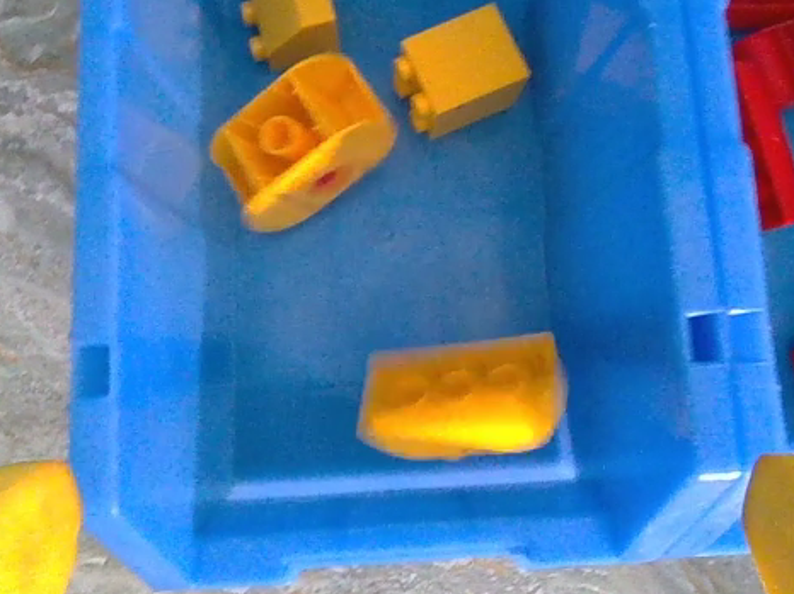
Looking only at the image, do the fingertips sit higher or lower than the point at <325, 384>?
lower

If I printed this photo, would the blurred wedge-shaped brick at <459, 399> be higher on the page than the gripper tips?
yes

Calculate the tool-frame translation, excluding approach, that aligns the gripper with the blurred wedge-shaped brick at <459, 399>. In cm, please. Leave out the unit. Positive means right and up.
1.6, -5.9

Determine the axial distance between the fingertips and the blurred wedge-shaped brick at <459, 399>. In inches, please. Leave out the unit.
3.8

